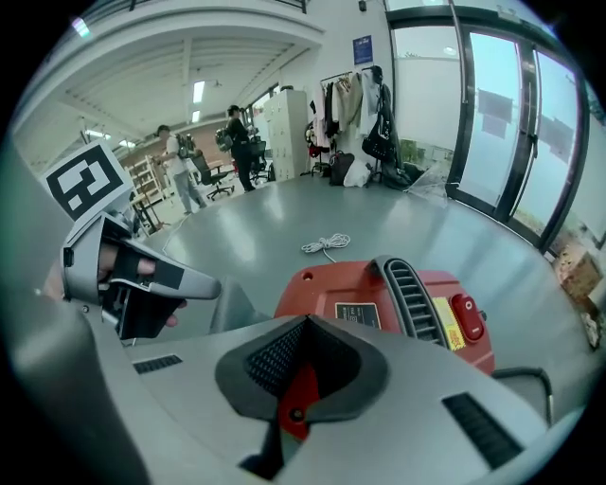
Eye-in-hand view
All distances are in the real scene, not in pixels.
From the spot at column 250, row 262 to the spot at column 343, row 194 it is 122 cm.
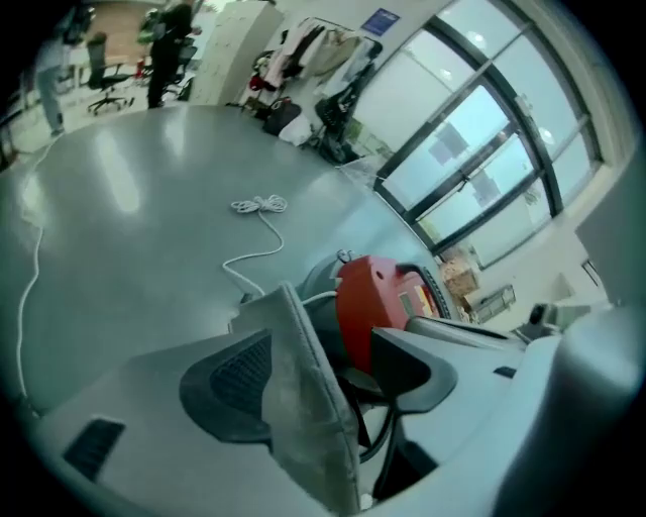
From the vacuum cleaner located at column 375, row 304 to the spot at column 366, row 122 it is 253 cm.
